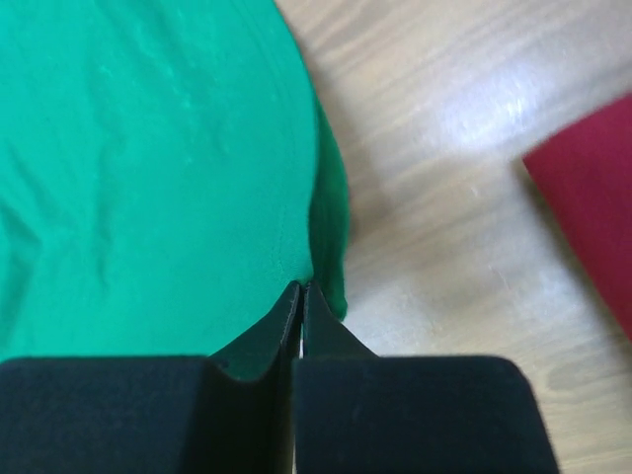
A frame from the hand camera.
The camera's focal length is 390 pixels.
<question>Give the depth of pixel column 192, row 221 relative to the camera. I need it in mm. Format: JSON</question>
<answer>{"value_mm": 248}</answer>
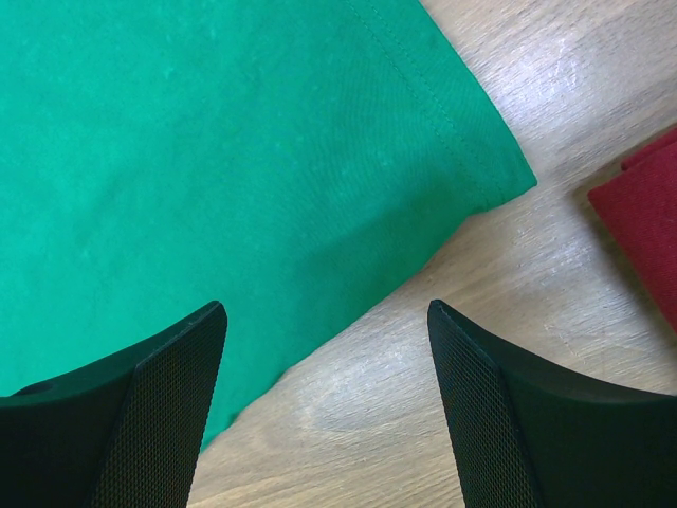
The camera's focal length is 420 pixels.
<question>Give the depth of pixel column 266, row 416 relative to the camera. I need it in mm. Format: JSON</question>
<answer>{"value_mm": 216}</answer>
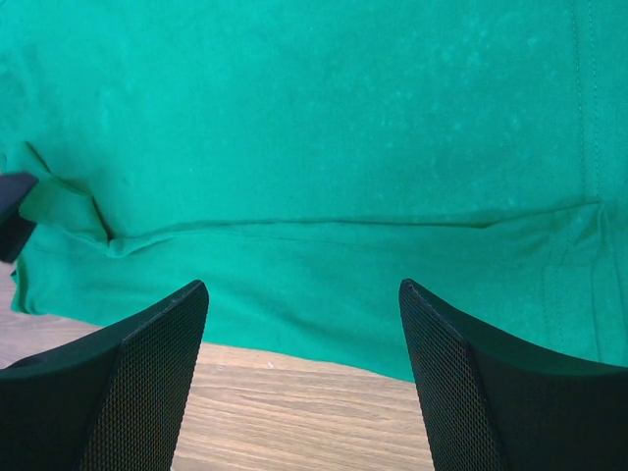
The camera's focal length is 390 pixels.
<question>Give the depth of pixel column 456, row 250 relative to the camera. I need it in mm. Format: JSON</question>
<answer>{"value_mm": 215}</answer>
